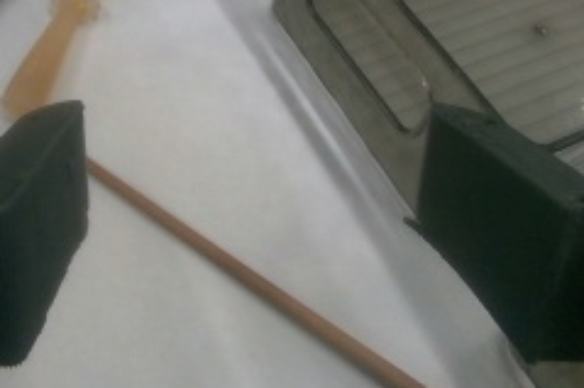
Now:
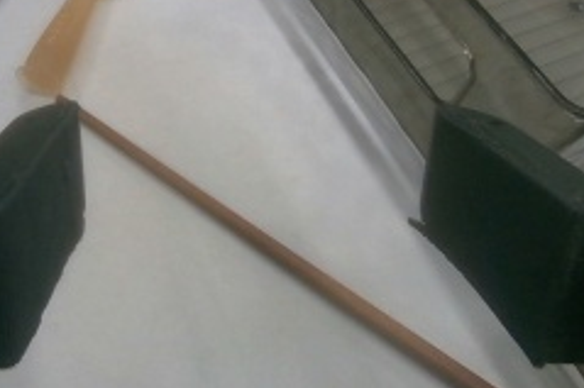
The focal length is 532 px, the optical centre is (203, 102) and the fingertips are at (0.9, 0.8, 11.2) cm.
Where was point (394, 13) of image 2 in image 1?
[363, 39]
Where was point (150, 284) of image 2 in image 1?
[125, 312]
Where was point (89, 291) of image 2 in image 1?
[64, 320]
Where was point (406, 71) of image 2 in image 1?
[372, 99]
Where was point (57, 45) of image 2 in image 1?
[36, 75]
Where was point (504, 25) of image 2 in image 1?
[461, 55]
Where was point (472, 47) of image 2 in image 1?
[429, 78]
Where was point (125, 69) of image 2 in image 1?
[103, 98]
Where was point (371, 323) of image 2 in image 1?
[339, 346]
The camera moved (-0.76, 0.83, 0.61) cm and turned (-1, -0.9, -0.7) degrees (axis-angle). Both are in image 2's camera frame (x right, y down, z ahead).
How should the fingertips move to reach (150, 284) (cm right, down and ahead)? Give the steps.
In image 1: (125, 312)
Lens distortion: small
Corrected for the turn = (125, 312) rotated by (1, 0.9, 0.7) degrees = (132, 300)
Parallax in x = 132 - 150 = -18 px
Pixels from centre = 132 - 203 = -71 px
Depth = (focal length * move right - pixels from centre * move ahead) / parallax = (532 * (-0.76) - (-71) * 0.61) / (-18) = (-404.32 - (-43.31)) / (-18) = -361.01 / (-18) = 20.1 cm
Right of the camera = (x - centre x) * depth / focal length = (150 - 203) * 20.1 / 532 = -2.0 cm
Down from the camera = (y - centre y) * depth / focal length = (284 - 102) * 20.1 / 532 = 6.9 cm
Offset = (right, down, depth) - fingertips = (-2.0, 6.9, 20.1) - (0.9, 0.8, 11.2) = (-2.9, 6.1, 8.9) cm
Between the fingers? no
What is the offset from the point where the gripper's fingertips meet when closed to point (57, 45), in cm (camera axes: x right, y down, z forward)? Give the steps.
In image 1: (36, 75)
Lens distortion: small
Corrected for the turn = (36, 75) rotated by (1, 0.9, 0.7) degrees = (45, 64)
Parallax in y = 64 - 45 = 19 px
Pixels from centre = 64 - 102 = -38 px
Depth = (focal length * move down - pixels from centre * move ahead) / parallax = (532 * 0.83 - (-38) * 0.61) / 19 = (441.56 - (-23.18)) / 19 = 464.74 / 19 = 24.5 cm
Right of the camera = (x - centre x) * depth / focal length = (57 - 203) * 24.5 / 532 = -6.7 cm
Down from the camera = (y - centre y) * depth / focal length = (45 - 102) * 24.5 / 532 = -2.6 cm
Offset = (right, down, depth) - fingertips = (-6.7, -2.6, 24.5) - (0.9, 0.8, 11.2) = (-7.6, -3.4, 13.3) cm
Between the fingers? no
